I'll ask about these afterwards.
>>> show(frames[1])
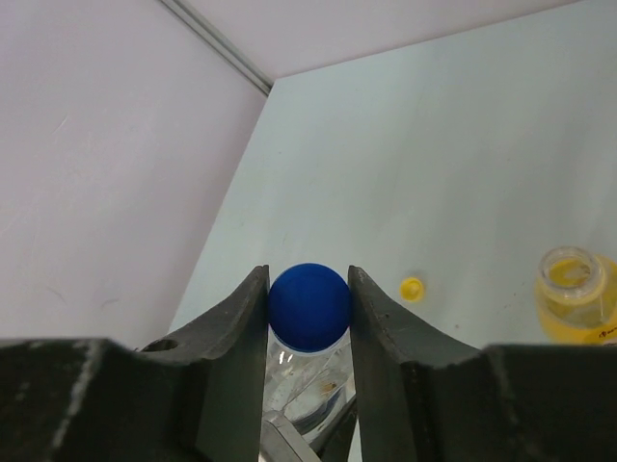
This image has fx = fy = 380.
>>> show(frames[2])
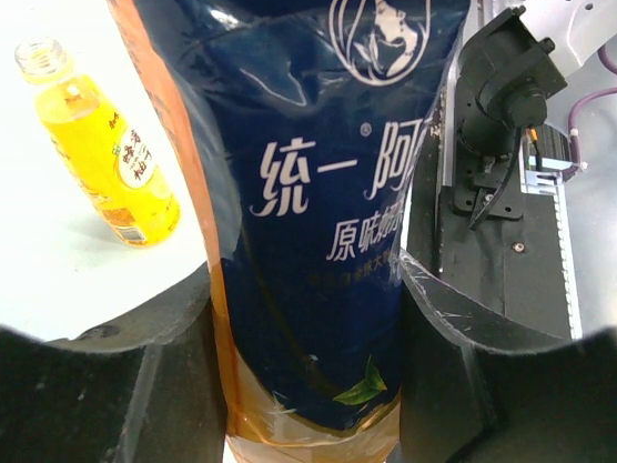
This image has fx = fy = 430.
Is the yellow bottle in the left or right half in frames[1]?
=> right
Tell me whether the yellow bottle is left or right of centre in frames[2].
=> left
